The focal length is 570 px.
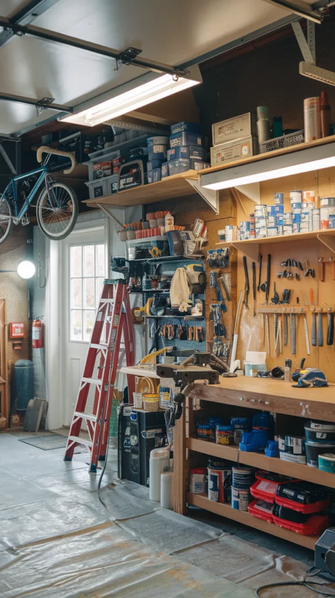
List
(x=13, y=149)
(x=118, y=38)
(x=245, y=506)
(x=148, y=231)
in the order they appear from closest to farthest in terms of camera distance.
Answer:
(x=118, y=38) < (x=245, y=506) < (x=148, y=231) < (x=13, y=149)

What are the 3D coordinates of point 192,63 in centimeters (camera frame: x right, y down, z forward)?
(14, -137, 331)

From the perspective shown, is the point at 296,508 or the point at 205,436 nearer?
the point at 296,508

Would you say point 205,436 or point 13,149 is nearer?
point 205,436

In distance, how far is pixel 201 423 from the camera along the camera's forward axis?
13.6ft

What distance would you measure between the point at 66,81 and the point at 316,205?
1.90 m

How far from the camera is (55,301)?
710 cm

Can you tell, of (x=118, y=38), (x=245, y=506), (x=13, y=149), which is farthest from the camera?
(x=13, y=149)

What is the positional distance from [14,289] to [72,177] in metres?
1.64

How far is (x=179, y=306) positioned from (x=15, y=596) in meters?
2.66

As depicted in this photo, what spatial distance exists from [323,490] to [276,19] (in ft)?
8.79

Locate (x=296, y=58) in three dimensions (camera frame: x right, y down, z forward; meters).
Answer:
(0.98, -1.83, 4.34)

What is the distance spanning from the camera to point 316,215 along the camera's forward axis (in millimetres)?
3883

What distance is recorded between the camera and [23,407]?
23.2 feet

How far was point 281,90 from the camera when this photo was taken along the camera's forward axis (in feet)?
14.6

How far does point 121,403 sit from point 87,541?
2.09 metres

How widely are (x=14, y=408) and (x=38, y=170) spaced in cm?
302

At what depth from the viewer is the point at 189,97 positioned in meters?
5.08

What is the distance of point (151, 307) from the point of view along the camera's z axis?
17.5 ft

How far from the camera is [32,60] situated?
3.24 metres

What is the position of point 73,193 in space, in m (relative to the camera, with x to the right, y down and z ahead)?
(-0.94, -1.06, 5.75)

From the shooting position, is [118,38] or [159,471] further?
[159,471]

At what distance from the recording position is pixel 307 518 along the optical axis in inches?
131
